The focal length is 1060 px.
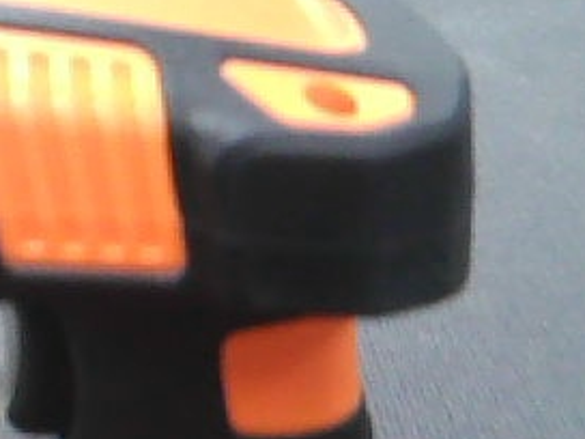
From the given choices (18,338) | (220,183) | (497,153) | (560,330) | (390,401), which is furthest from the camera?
(497,153)

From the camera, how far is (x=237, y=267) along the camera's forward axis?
121mm

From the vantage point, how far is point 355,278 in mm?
123

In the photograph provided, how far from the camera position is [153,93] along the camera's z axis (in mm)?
117

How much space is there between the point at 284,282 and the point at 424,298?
1.8 cm

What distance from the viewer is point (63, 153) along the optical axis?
11.4 cm

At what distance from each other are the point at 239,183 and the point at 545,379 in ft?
0.753

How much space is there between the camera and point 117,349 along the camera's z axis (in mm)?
146

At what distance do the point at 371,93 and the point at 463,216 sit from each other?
0.062ft

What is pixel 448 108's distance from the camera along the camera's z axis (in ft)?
0.411

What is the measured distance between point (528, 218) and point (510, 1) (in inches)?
9.41

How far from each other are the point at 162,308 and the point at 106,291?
1.8cm

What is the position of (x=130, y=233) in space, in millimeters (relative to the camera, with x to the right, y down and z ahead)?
(-18, 2, 120)

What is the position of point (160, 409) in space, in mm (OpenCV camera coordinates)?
(-19, 27, 150)

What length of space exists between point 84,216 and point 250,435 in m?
0.051

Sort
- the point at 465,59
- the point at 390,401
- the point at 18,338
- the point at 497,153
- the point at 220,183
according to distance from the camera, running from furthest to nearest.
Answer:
the point at 465,59
the point at 497,153
the point at 390,401
the point at 18,338
the point at 220,183

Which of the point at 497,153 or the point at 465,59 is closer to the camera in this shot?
the point at 497,153

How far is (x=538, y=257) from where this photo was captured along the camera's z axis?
0.382 m

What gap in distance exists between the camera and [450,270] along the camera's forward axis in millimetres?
129

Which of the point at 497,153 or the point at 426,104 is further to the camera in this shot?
the point at 497,153

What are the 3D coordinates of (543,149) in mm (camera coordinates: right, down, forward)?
(102, -28, 454)

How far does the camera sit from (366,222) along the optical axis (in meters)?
0.120

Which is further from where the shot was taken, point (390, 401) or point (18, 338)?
point (390, 401)
